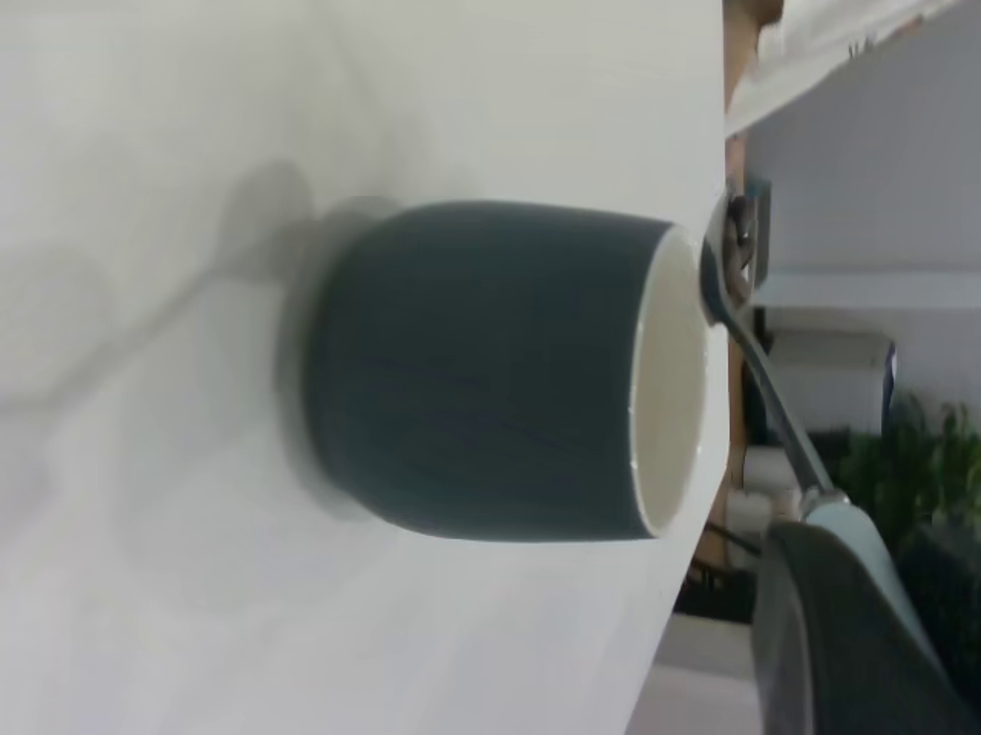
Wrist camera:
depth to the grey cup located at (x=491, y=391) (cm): 22.3
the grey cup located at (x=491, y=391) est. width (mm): 111
